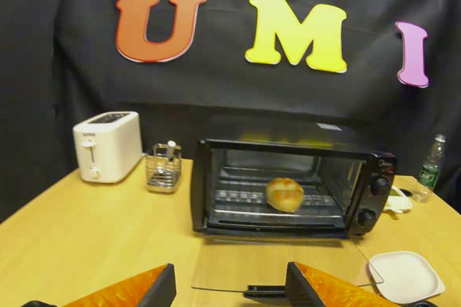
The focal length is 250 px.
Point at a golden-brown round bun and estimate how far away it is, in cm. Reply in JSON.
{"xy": [286, 194], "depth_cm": 42.3}
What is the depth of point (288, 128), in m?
0.481
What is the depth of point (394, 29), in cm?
65.2
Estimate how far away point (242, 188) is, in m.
0.536
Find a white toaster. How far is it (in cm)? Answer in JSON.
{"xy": [105, 135], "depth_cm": 51.6}
